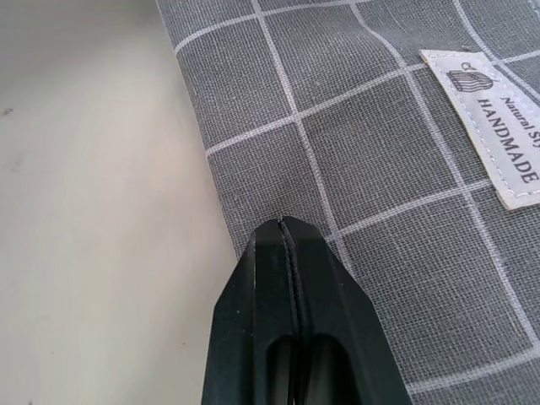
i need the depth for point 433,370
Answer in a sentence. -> The depth is 3.1 inches.
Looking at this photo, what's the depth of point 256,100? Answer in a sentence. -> Point 256,100 sits about 4.2 inches away.
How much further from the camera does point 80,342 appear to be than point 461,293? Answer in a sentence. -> Depth difference is 0.8 inches.
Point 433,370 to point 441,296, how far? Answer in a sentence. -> I get 0.7 inches.
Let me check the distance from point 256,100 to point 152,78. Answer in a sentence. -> My estimate is 1.9 inches.
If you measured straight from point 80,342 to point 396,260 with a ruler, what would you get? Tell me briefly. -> 3.8 inches
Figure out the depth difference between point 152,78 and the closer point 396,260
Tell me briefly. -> 1.6 inches more distance.
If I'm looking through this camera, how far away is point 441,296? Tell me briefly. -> Looks like 3.2 inches.
